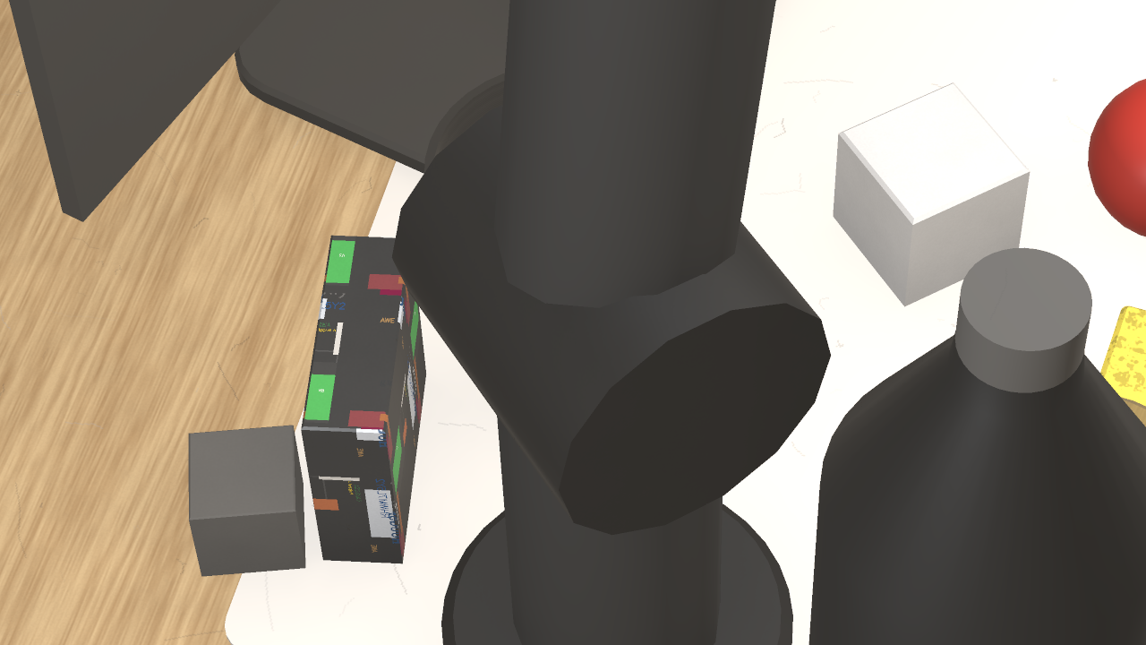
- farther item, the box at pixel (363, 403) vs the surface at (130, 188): the surface at (130, 188)
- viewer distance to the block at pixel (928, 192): 104 cm
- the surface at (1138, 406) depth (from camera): 89 cm
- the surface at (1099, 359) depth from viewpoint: 106 cm
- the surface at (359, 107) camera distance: 113 cm
